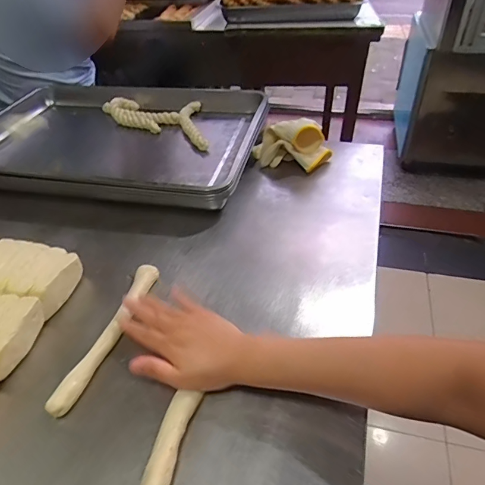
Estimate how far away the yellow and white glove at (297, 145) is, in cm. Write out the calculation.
Edges: (252, 152), (332, 152)
Actual size ≈ 15.2 cm
Apparent size = 332 − 252 = 80 px
Focal length ≈ 400 px
Distance = focal length × actual size ÷ apparent size = 400 × 15.2 ÷ 80 = 76.0 cm
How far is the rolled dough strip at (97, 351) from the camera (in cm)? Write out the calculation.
Edges: (154, 265), (51, 416)
Actual size ≈ 22.3 cm
Apparent size = √((154 − 51)² + (416 − 265)²) = 183 px
Distance = focal length × actual size ÷ apparent size = 400 × 22.3 ÷ 183 = 48.7 cm
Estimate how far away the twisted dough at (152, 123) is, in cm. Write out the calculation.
Edges: (101, 107), (207, 140)
Actual size ≈ 25.1 cm
Apparent size = √((207 − 101)² + (140 − 107)²) = 111 px
Distance = focal length × actual size ÷ apparent size = 400 × 25.1 ÷ 111 = 90.5 cm
